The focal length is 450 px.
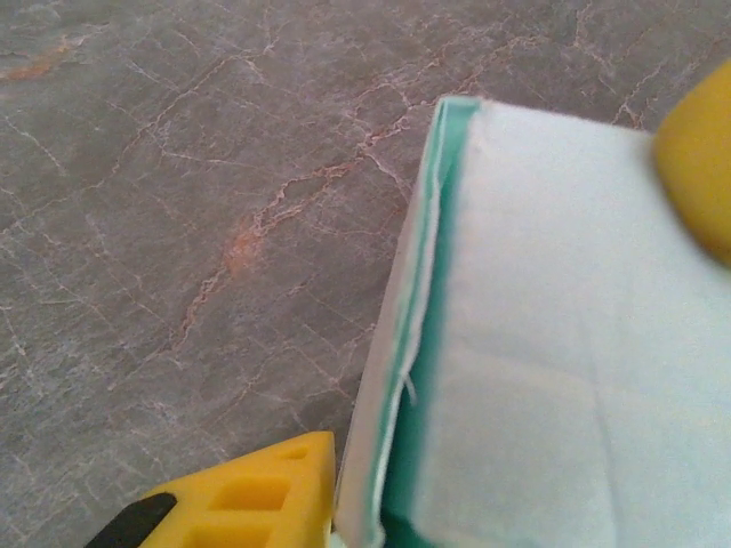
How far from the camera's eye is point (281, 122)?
167mm

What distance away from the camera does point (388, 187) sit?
0.539ft

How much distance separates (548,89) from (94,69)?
191 millimetres

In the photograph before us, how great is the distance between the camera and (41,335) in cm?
11.8

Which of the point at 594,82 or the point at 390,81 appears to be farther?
the point at 594,82

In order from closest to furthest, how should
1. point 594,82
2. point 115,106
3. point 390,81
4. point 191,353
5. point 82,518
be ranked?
point 82,518
point 191,353
point 115,106
point 390,81
point 594,82

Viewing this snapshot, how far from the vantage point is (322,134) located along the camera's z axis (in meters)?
0.169

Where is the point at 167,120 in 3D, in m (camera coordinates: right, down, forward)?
(-0.067, -0.054, 0.156)

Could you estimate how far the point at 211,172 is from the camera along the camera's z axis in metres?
0.151

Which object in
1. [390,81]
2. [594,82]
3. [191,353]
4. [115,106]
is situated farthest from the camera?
[594,82]

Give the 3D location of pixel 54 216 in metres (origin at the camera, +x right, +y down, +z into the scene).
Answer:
(-0.091, -0.018, 0.133)

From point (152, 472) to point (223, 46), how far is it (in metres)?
0.155

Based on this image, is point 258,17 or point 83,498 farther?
point 258,17

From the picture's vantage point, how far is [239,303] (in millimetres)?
133

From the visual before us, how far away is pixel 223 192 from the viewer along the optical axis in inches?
5.85

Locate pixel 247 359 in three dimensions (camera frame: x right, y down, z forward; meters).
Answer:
(-0.032, 0.024, 0.127)

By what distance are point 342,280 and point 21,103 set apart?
0.121 meters

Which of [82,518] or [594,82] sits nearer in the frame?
[82,518]

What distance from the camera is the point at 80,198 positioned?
13.7cm

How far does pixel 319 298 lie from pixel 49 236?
8.1cm

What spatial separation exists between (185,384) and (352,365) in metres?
0.046

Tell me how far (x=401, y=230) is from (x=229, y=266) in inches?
2.34

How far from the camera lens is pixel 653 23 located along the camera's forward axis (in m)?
0.259
